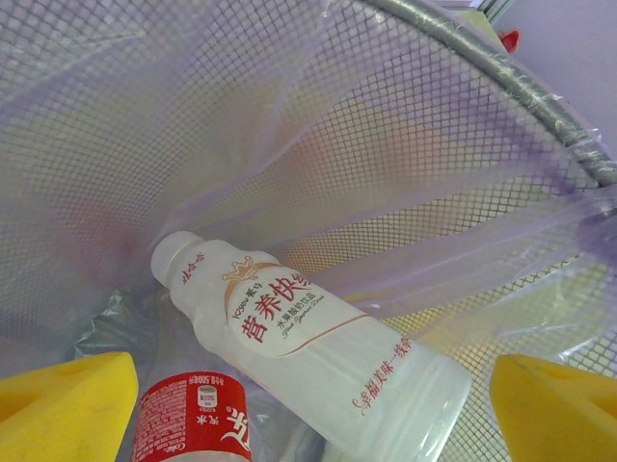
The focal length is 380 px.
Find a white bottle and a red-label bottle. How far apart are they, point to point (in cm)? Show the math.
White bottle: pixel (318, 370), depth: about 17.4 cm
Red-label bottle: pixel (194, 422), depth: about 19.1 cm
Difference across the image: about 7.1 cm
Depth difference = 19.1 - 17.4 = 1.7 cm
Distance = sqrt(difference across the image^2 + depth difference^2) = sqrt(7.1^2 + 1.7^2) = 7.3 cm
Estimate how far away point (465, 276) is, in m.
0.18
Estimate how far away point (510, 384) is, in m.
0.08
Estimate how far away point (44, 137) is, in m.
0.13
